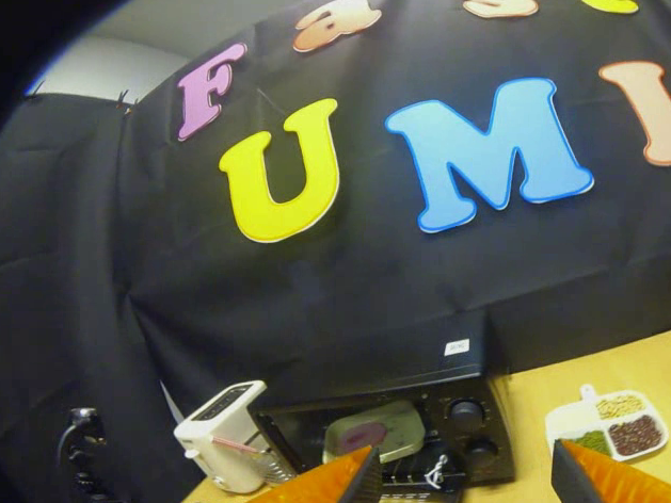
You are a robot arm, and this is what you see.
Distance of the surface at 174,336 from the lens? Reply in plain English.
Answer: I'd say 90.6 cm.
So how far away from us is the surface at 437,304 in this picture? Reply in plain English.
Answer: It's about 60.0 cm away.
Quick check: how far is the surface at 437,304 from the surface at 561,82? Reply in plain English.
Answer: I get 56.4 cm.
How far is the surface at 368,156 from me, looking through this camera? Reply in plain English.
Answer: 64.3 cm.
